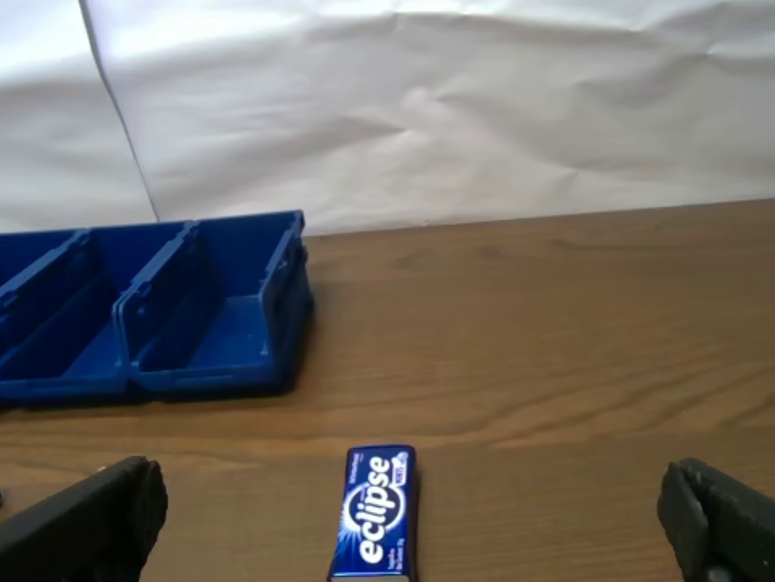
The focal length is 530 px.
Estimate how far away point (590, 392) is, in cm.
36.0
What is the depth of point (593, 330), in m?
0.421
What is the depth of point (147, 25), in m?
0.496
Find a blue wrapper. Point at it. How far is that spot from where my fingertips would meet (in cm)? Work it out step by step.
Where the fingertips would meet: at (421, 458), depth ≈ 9.9 cm
Blue wrapper: at (375, 555), depth ≈ 24.3 cm
Ahead = object depth - fingertip depth = 24.3 - 9.9 = 14.4 cm
Right of the fingertips ≈ -2.1 cm
Down from the fingertips ≈ 8.9 cm
Total distance = √(ahead² + right² + down²) = √(14.4² + (-2.1)² + 8.9²) = 17.1 cm
